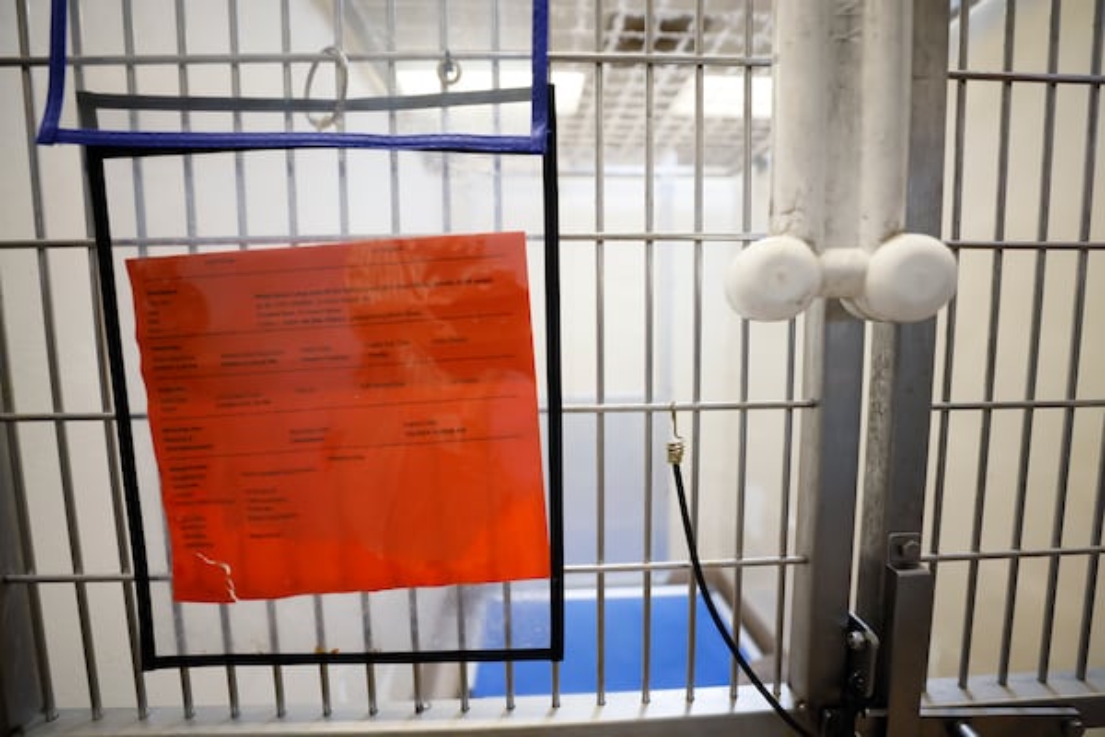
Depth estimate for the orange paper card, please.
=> 33.0 cm
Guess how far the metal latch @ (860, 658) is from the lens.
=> 34.6 cm
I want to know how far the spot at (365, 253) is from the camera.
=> 32.3 cm
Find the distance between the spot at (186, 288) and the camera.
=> 32.4 cm
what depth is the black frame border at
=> 33.2 cm
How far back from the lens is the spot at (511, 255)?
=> 32.5 cm
